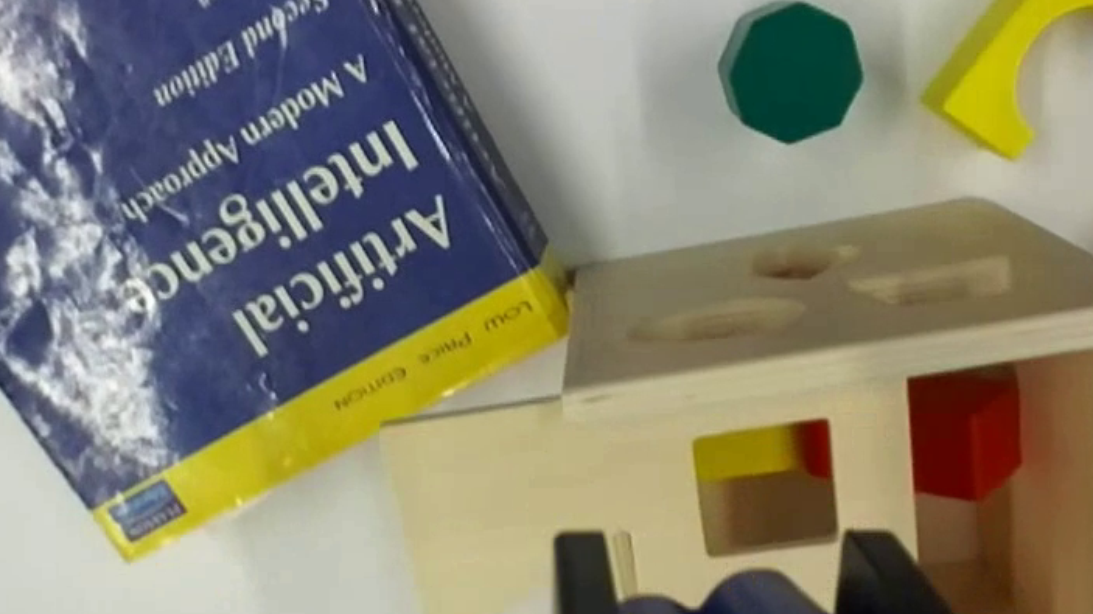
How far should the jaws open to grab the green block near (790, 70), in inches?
1.7 in

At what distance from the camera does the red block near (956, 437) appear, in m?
0.346 m

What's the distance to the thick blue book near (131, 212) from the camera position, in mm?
367 mm

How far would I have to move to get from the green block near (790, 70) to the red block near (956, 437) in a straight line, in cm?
12.1 cm

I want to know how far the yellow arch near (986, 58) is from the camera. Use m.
0.345 m

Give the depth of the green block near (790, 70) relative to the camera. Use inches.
13.5 in

